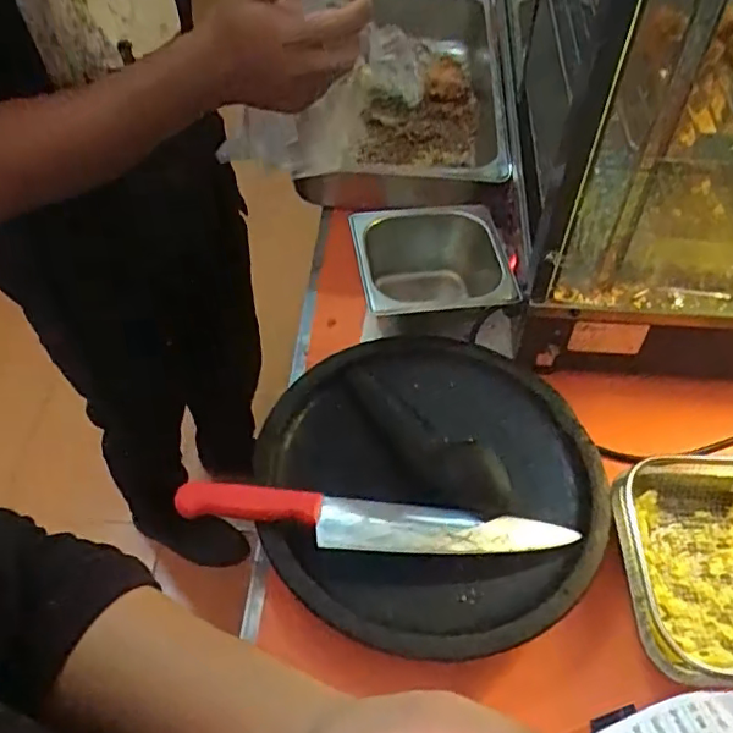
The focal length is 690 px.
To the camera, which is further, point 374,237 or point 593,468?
point 374,237

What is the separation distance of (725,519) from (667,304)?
23.4cm

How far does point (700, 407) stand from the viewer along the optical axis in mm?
838

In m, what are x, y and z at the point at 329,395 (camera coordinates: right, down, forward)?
(-0.039, 0.030, 0.726)

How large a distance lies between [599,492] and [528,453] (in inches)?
3.12

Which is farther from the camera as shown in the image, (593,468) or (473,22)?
(473,22)

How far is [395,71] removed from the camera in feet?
3.667

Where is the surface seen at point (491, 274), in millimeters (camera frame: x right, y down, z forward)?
(151, -111, 827)

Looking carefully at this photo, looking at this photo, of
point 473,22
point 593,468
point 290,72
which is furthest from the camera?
point 473,22

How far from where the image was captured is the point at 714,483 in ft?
2.348

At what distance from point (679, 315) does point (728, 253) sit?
80mm

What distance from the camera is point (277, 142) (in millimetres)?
660

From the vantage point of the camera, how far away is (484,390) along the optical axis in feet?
2.516

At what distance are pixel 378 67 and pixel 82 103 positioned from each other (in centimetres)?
64.1

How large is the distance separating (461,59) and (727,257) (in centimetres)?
76.0

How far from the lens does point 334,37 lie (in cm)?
50.0

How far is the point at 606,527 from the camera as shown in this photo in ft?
2.177

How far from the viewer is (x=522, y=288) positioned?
2.556 ft

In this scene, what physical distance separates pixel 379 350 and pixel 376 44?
650 millimetres

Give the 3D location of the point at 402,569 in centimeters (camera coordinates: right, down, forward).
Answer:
(3.3, 18.7, 63.1)

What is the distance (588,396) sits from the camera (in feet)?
2.776

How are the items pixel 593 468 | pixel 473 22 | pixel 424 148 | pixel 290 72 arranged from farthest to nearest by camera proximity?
pixel 473 22, pixel 424 148, pixel 593 468, pixel 290 72
